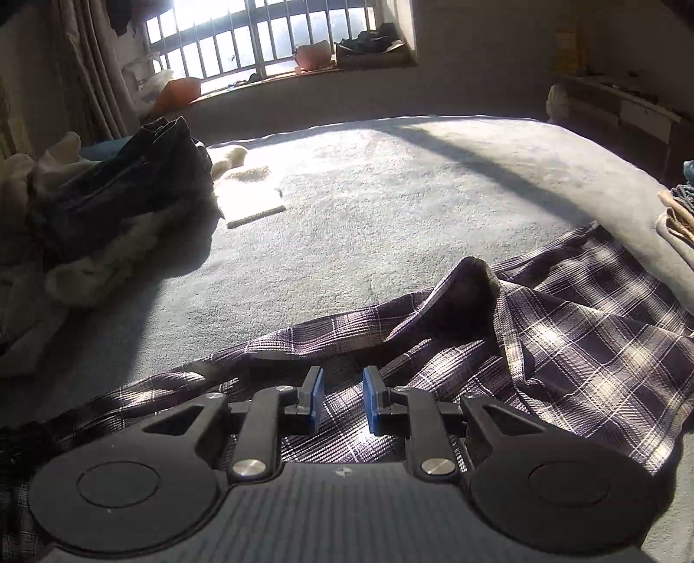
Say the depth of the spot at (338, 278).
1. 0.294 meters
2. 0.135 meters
1
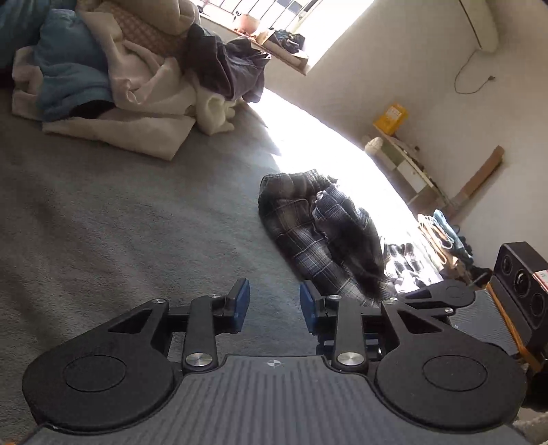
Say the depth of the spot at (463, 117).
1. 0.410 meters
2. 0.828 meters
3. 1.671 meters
3
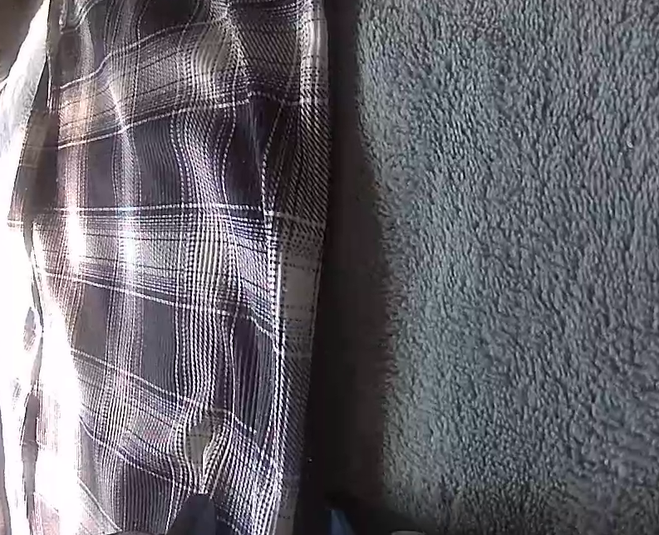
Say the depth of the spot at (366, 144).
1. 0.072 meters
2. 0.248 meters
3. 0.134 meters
3
